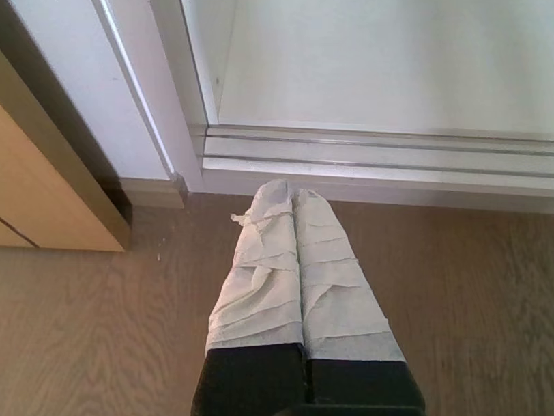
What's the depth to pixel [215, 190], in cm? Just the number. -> 75.9
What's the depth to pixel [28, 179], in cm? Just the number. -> 48.8
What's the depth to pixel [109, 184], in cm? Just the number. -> 70.2
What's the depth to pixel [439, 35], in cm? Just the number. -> 83.1
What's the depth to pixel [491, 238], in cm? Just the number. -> 74.0
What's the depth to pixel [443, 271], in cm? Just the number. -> 71.5
